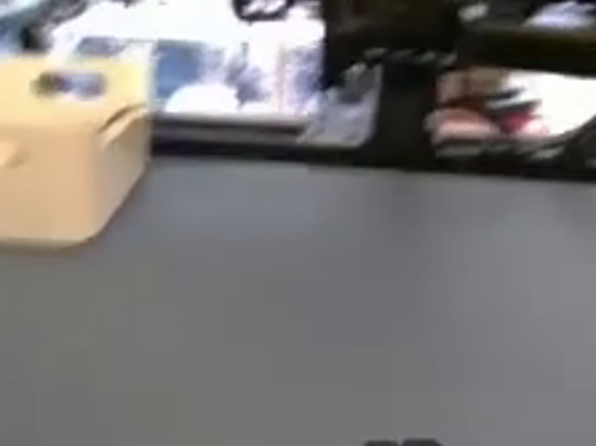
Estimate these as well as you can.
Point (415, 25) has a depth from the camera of 0.494 m.
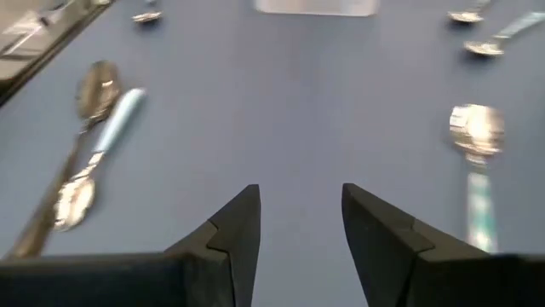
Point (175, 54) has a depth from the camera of 0.362 m.
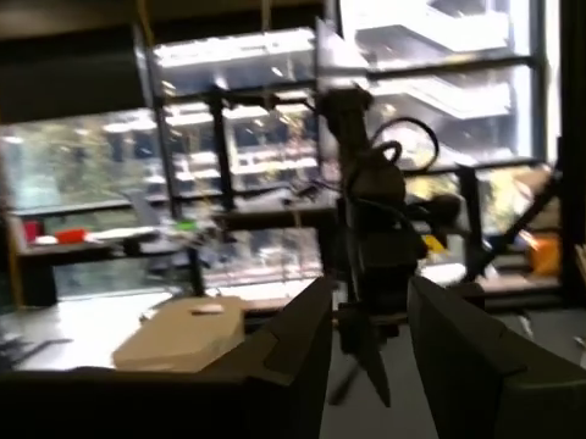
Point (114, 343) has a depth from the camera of 2.638 m.
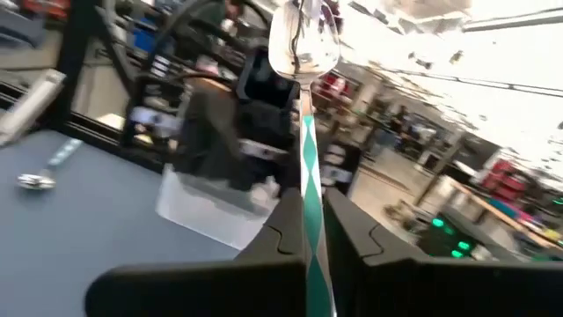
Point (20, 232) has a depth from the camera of 0.318 m.
